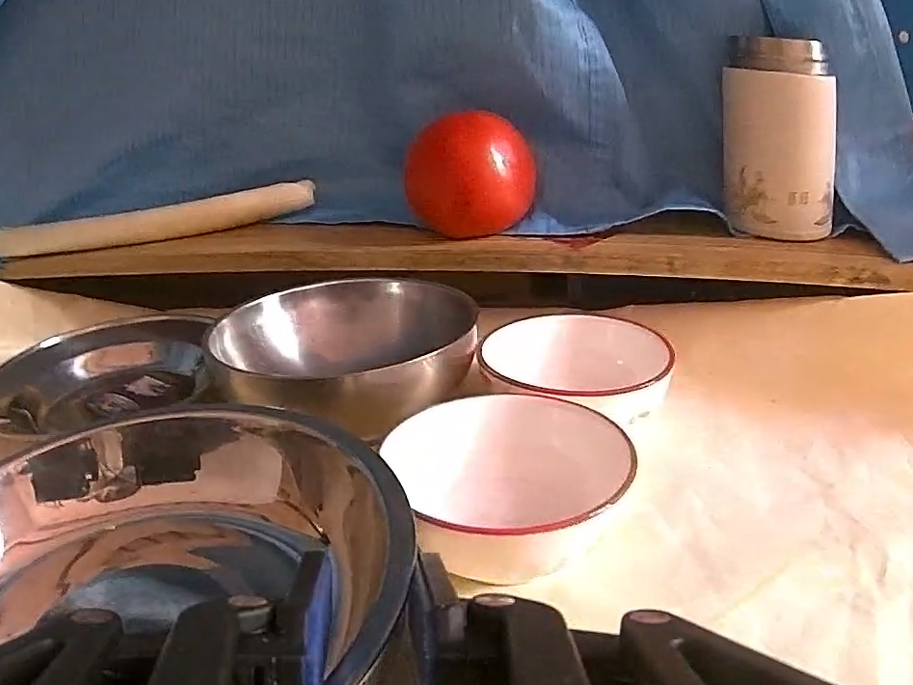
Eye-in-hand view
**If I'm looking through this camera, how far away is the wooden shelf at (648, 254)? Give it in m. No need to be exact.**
0.34 m

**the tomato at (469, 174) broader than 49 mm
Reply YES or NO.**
YES

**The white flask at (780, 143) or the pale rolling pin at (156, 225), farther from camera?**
the pale rolling pin

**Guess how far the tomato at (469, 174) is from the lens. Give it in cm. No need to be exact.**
35 cm

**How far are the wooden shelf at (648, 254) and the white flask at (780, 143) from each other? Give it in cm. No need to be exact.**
10 cm

